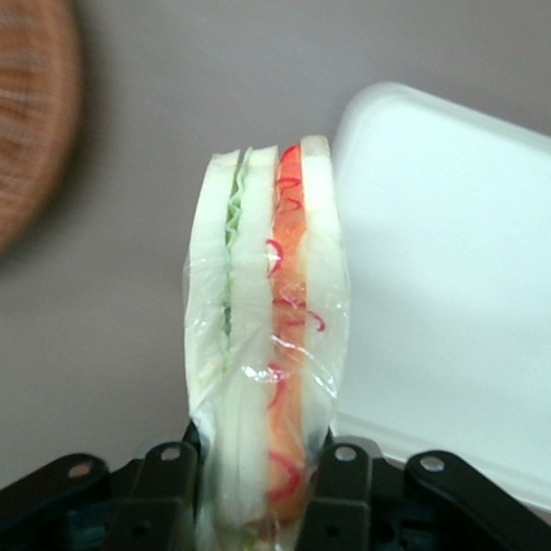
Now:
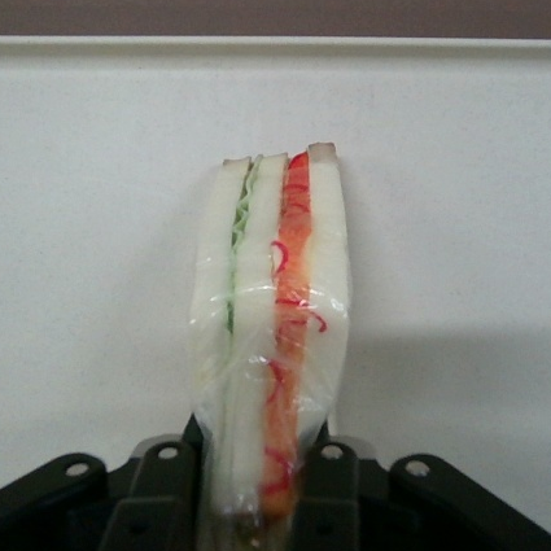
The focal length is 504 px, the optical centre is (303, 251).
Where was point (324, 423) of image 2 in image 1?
on the gripper
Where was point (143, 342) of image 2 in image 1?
[470, 294]
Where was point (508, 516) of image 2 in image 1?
on the gripper
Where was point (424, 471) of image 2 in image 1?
on the gripper
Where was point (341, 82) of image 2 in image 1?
out of view
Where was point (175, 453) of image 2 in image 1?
on the gripper
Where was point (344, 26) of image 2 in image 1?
out of view
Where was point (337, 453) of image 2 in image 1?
on the gripper
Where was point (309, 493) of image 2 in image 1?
on the gripper
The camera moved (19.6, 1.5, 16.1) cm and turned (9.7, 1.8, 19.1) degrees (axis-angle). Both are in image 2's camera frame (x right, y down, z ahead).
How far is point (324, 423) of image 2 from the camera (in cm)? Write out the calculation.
In image 1: it moves with the camera, so can't triangulate
Depth ≈ 12.4 cm
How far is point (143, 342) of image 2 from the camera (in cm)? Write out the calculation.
In image 1: (470, 294)
Lens distortion: small
Corrected for the turn = (470, 294) rotated by (-9.7, -1.8, -19.1) degrees = (475, 324)
Shift in x = 475 − 143 = 332 px
Pixels from centre = 475 − 303 = 172 px
Depth = (focal length × move right − pixels from centre × move ahead) ÷ shift = (504 × 19.6 − 172 × 16.1) ÷ 332 = (9878.4 − 2769.2) ÷ 332 = 7109.2 ÷ 332 = 21.4 cm
